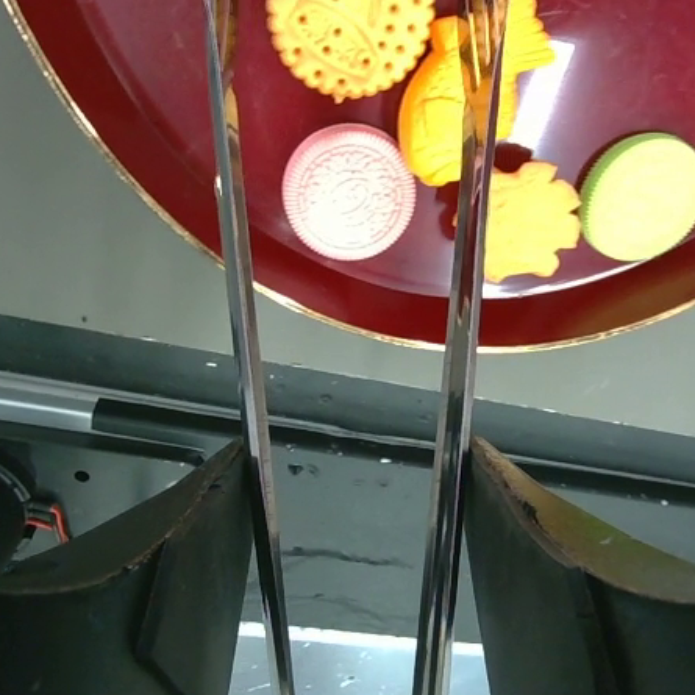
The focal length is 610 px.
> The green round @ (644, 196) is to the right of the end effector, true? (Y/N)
Y
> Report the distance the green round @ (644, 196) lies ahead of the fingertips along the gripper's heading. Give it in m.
Roughly 0.102 m ahead of the tips.
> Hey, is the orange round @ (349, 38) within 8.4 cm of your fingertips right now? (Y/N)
N
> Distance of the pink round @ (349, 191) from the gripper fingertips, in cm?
Roughly 9.5 cm.
